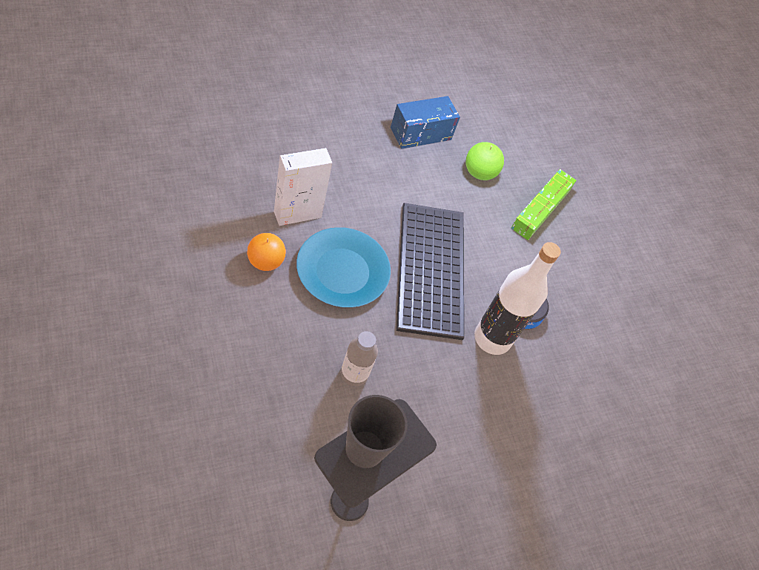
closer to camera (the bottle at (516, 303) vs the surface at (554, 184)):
the bottle at (516, 303)
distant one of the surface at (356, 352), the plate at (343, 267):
the plate at (343, 267)
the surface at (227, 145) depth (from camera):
1.57 metres
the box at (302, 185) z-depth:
1.40 metres
